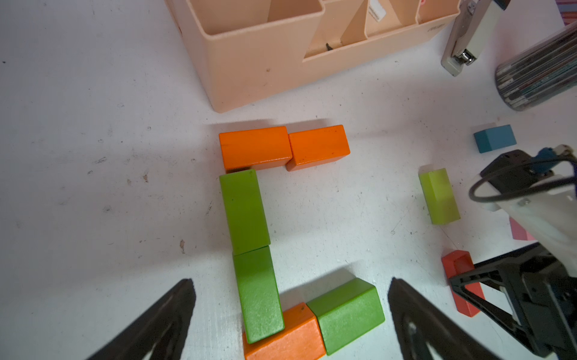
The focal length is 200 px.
* **fingertip move to the orange wooden block at pixel (257, 149):** 27 mm left, 31 mm up, 99 mm forward
* **the green block at pixel (347, 310) camera range:** 168 mm
* **the beige organizer at pixel (255, 44) lateral side:** left
* **the green block at pixel (347, 310) side relative to gripper (left/right):** right
* **axial distance tip to the beige organizer at pixel (255, 44):** 89 mm
